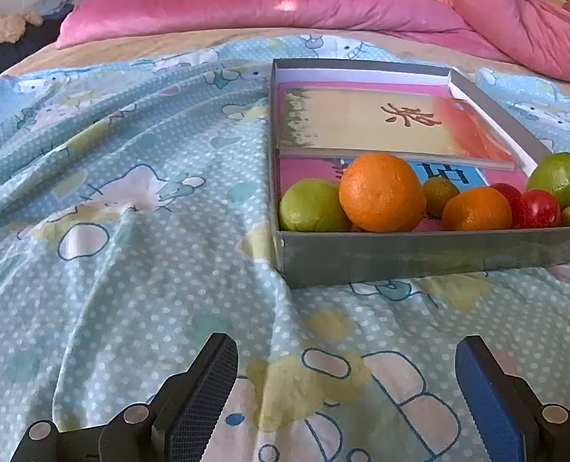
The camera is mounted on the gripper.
range to the blue Hello Kitty sheet @ [90, 225]: 202 millimeters
depth reading for pixel [384, 129]: 294 millimeters
further back: the pink duvet @ [357, 6] or the shallow grey box @ [439, 254]: the pink duvet
distance from camera to pixel [278, 343]: 155 millimeters
